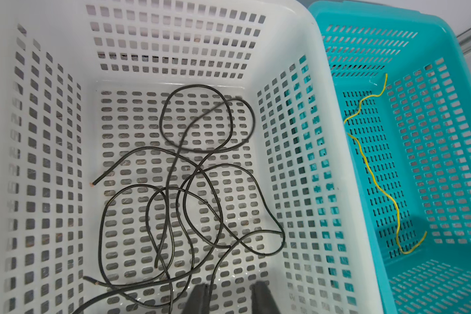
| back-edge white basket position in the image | (290, 16) |
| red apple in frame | no |
